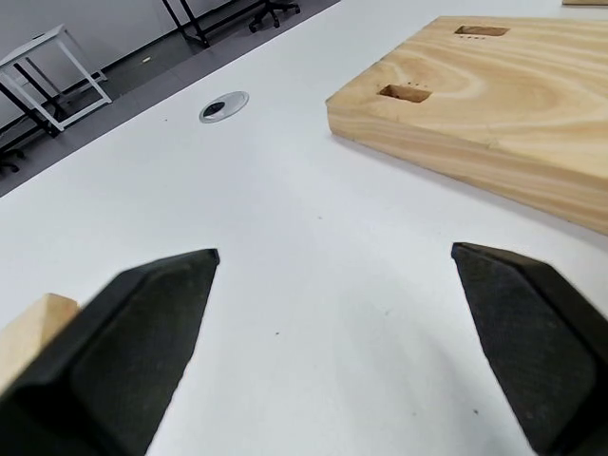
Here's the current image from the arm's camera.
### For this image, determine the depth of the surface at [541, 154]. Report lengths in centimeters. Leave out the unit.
13.3

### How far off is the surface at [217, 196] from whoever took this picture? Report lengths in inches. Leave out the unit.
8.6

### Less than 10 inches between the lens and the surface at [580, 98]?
yep

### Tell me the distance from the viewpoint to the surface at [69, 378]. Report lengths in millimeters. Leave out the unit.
45

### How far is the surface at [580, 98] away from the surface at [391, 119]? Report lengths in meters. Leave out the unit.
0.096

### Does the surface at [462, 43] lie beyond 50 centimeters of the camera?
nope

